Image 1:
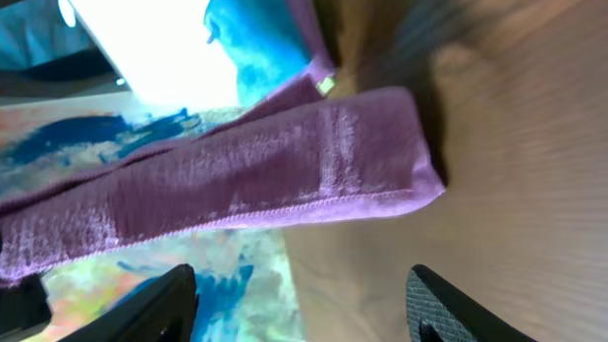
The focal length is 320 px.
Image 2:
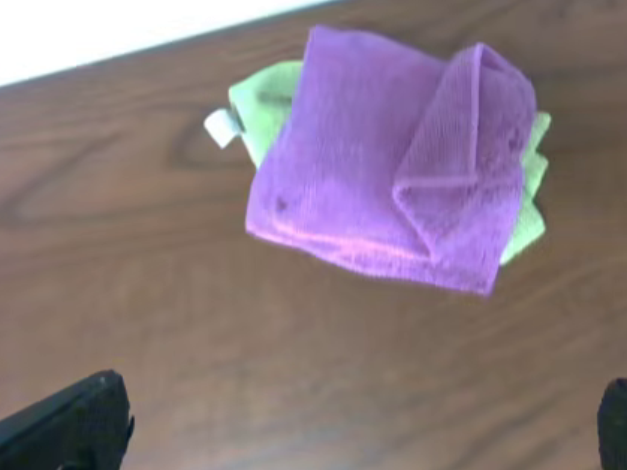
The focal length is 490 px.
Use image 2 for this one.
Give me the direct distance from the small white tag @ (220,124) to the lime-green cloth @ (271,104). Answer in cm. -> Looks like 3.6 centimetres.
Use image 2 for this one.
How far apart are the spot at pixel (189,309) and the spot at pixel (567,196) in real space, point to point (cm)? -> My estimate is 25.0 centimetres.
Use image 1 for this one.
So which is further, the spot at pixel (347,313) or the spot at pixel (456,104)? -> My answer is the spot at pixel (347,313).
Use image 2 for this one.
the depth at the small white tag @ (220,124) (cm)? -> Depth: 32.4 centimetres.
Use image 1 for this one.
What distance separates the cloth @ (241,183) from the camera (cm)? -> 18.1 centimetres or so.
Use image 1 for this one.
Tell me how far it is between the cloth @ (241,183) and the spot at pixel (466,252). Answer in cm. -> Looks like 16.2 centimetres.
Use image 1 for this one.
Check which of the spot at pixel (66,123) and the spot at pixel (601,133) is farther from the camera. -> I'd go with the spot at pixel (66,123).
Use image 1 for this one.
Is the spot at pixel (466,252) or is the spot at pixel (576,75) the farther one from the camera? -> Farther: the spot at pixel (466,252)
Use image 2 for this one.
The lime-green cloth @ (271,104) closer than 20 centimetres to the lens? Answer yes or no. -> No
